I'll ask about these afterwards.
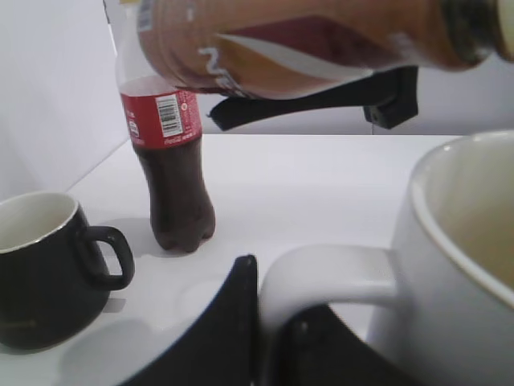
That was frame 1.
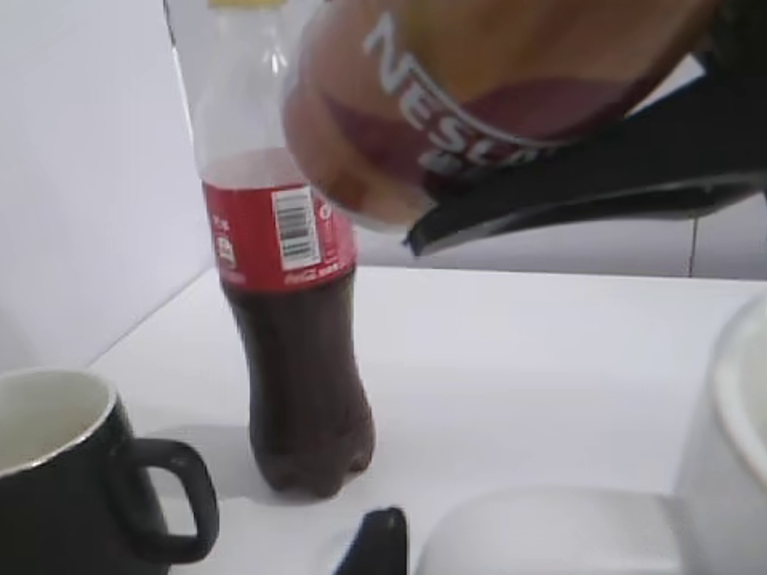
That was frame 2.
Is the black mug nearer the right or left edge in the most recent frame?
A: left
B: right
A
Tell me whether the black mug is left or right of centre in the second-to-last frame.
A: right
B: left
B
